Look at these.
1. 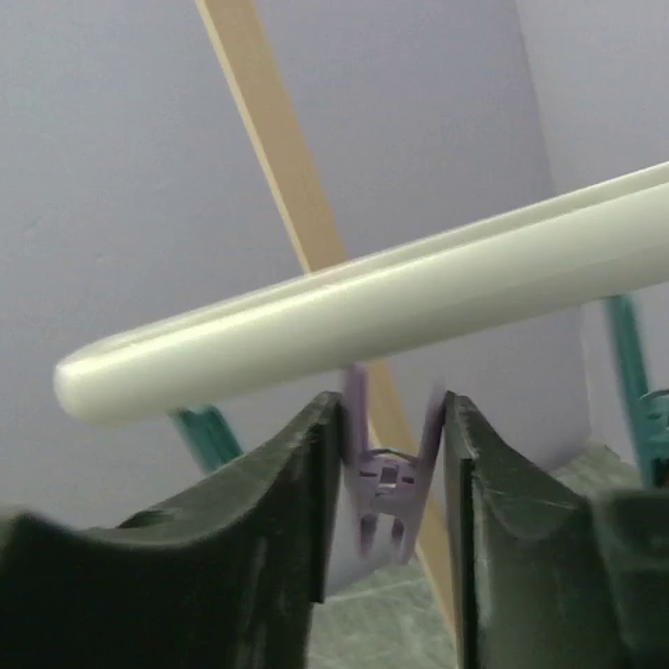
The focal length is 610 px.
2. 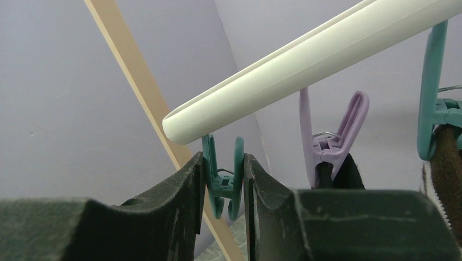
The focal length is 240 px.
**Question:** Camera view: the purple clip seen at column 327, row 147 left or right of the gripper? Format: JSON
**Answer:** {"estimate": "right"}

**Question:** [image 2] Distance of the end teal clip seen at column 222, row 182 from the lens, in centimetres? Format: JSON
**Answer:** {"estimate_cm": 13.9}

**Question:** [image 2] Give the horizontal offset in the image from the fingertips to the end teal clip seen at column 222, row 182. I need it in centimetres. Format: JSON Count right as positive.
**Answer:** {"right_cm": -0.2}

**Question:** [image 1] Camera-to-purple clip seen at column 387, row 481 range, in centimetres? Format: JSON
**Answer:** {"estimate_cm": 13.9}

